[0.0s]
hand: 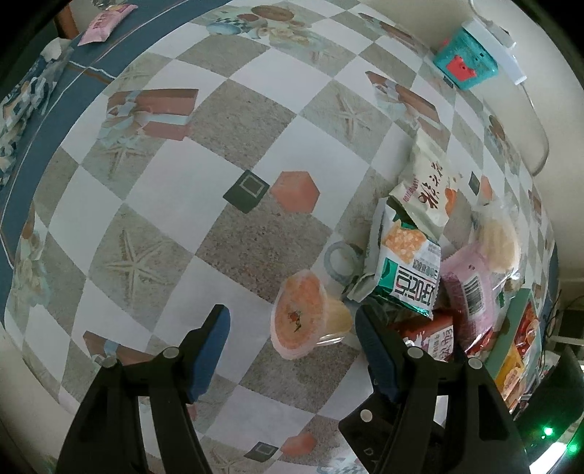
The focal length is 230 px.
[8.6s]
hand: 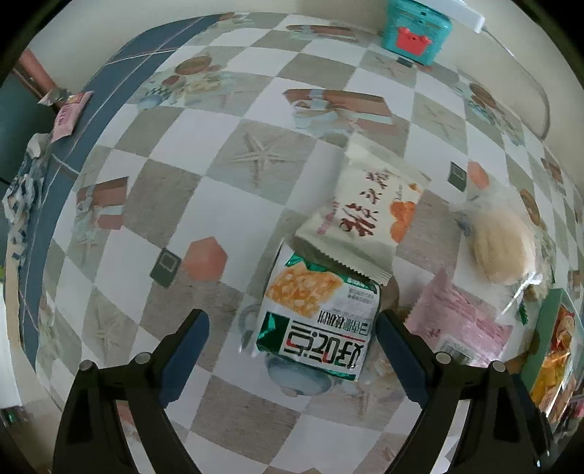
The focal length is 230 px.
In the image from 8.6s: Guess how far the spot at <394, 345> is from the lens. 8.6 centimeters
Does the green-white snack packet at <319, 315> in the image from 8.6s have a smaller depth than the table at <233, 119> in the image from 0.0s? yes
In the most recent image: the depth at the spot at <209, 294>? 13.6 centimeters
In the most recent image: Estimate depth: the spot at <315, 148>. 15.1 centimeters
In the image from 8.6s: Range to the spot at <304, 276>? 11.5 centimeters
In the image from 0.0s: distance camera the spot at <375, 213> 16.1 centimeters
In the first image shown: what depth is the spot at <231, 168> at 14.2 centimeters
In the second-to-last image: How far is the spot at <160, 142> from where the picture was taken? 13.2 centimeters
